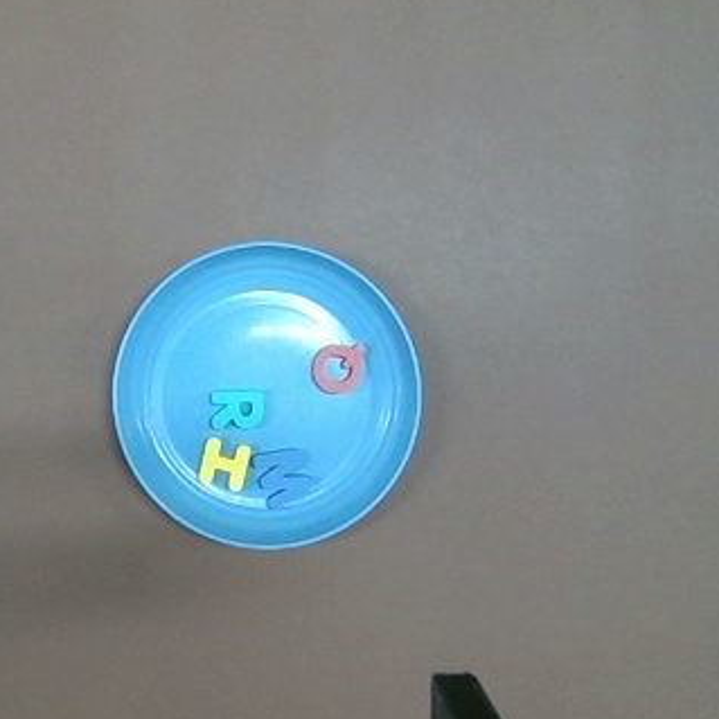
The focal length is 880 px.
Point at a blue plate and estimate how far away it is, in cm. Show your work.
Pixel: (267, 368)
Opposite edges: (113, 396), (420, 396)
Size in pixels = 420 - 113 = 307 px
Real size ~ 19.7 cm
Distance from the camera = focal length * real size / size in pixels = 880 * 19.7 / 307 = 56.5 cm
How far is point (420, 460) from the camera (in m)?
0.58
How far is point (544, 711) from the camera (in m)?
0.58
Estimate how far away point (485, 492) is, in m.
0.58
